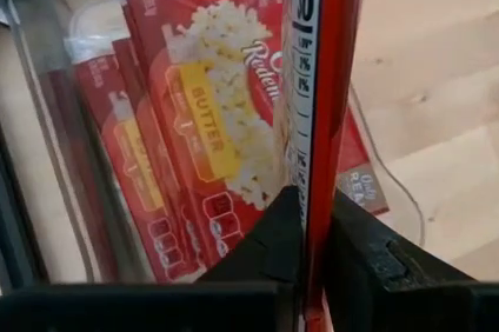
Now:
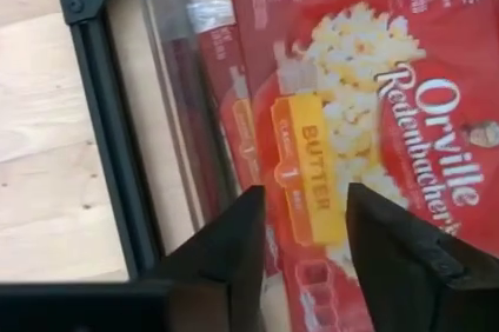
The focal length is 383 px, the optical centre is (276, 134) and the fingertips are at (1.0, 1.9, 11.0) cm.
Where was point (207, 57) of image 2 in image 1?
[86, 86]
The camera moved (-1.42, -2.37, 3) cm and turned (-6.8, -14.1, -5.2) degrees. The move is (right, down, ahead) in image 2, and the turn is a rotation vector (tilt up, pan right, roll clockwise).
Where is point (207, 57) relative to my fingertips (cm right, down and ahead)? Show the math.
Same point in image 1: (86, 86)
Lens distortion: small
With the camera's turn undone = (86, 86) rotated by (6.8, 14.1, 5.2) degrees = (196, 33)
Disparity in y = 33 - 57 = -24 px
Pixels from centre = 33 - 134 = -101 px
Depth = (focal length × move down - pixels from centre × move ahead) / disparity = (383 × (-2.37) - (-101) × 3) / (-24) = (-907.71 - (-303)) / (-24) = -604.71 / (-24) = 25.2 cm
Right of the camera = (x - centre x) × depth / focal length = (207 - 276) × 25.2 / 383 = -4.5 cm
Down from the camera = (y - centre y) × depth / focal length = (57 - 134) × 25.2 / 383 = -5.1 cm
Offset = (right, down, depth) - fingertips = (-4.5, -5.1, 25.2) - (1.0, 1.9, 11.0) = (-5.5, -7.0, 14.2) cm
Is that point where the fingertips would close? no
